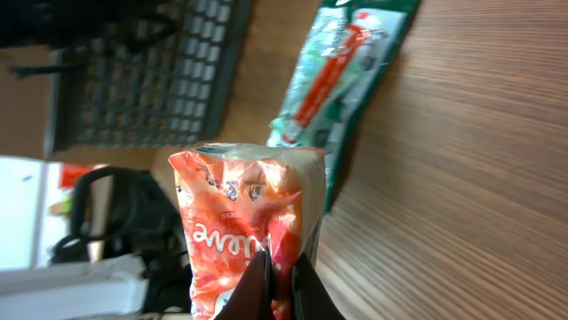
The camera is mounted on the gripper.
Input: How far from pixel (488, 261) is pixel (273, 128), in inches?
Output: approx. 10.7 inches
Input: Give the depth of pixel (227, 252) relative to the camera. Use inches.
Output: approx. 4.1 inches
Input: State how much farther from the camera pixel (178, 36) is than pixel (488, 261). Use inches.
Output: approx. 9.5 inches
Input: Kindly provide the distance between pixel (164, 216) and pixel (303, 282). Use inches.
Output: approx. 82.3 inches
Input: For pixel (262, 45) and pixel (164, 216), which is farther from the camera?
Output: pixel (164, 216)
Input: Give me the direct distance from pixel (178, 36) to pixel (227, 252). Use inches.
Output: approx. 18.5 inches
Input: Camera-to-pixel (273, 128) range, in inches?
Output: approx. 15.5 inches
